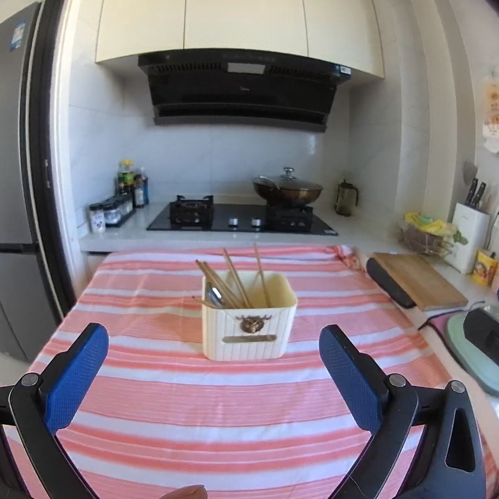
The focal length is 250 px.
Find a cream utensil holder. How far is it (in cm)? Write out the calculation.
Location: (240, 334)
Endpoints: (202, 316), (294, 316)
Apparent size = 294 - 202 = 92 px
True size ≈ 15.4 cm
Distance from the camera = focal length · true size / apparent size = 250 · 15.4 / 92 = 41.8 cm
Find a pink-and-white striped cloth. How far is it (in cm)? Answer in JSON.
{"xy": [270, 436], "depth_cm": 29.1}
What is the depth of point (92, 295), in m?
0.622
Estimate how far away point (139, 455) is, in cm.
25.5
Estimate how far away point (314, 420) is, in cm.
30.7
